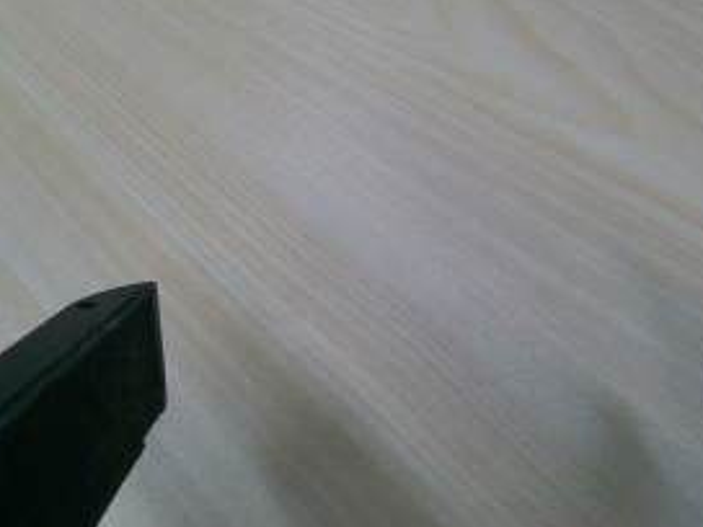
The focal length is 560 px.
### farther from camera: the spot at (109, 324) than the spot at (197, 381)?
no

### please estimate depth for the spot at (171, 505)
Approximately 11.3 cm.

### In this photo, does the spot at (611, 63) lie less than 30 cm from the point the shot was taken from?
yes

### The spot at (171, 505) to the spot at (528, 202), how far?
10.3 cm or so.

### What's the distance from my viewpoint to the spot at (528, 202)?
Looks like 13.6 cm.

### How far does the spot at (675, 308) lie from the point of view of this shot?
It's roughly 12.1 cm from the lens.

